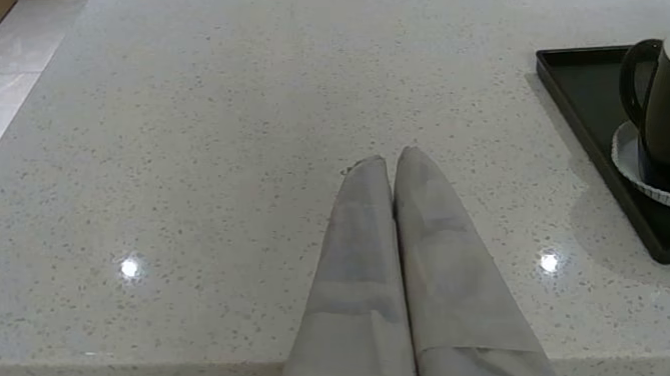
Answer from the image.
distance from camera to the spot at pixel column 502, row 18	64.4 cm.
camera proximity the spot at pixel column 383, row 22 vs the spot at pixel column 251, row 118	The spot at pixel column 251, row 118.
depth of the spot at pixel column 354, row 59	58.5 cm.
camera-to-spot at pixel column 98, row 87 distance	53.9 cm.
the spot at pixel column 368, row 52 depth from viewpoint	59.5 cm.
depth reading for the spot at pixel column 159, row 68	56.6 cm.
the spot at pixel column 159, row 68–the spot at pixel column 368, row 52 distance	18.5 cm.
